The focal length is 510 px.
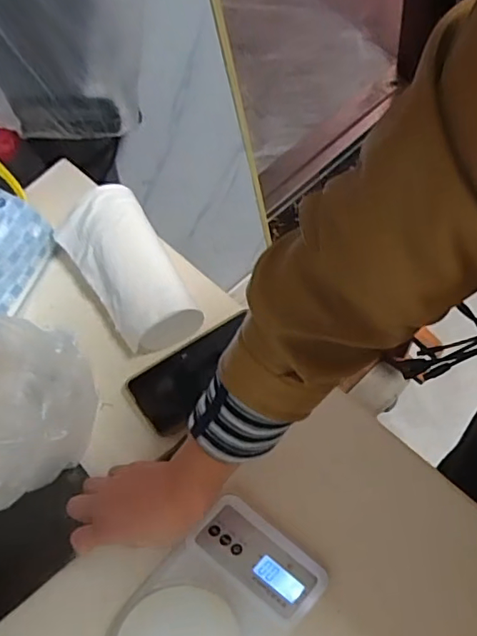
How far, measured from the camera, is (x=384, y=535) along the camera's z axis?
478 millimetres

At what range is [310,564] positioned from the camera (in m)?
0.47

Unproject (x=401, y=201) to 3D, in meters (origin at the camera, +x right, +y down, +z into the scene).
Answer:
(0.078, -0.051, 0.246)

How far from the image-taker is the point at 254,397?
36.4 centimetres

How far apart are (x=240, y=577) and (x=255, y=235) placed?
3.525ft

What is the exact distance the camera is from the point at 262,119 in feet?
6.28

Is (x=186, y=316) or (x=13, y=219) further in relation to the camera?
(x=13, y=219)

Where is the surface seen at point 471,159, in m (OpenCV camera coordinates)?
(0.101, -0.065, 0.223)

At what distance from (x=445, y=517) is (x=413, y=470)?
6.1 cm

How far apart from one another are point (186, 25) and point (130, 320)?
0.61 metres

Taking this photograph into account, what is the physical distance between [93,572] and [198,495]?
0.20 m

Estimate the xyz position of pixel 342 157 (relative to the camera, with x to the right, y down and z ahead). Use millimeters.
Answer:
(369, -501, 1834)

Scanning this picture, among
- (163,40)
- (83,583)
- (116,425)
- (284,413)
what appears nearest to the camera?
(284,413)

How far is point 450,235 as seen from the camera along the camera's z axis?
0.792ft

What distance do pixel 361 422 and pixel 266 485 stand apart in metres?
0.12

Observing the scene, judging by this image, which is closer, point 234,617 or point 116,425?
point 234,617

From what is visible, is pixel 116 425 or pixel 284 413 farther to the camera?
pixel 116 425

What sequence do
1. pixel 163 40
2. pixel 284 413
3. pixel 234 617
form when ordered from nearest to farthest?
pixel 284 413, pixel 234 617, pixel 163 40

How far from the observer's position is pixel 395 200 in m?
0.25

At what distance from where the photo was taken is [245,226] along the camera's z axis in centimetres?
140.3

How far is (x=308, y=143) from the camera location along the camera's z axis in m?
1.84

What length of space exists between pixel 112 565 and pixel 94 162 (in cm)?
59.4

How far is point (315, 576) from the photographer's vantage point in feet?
1.52
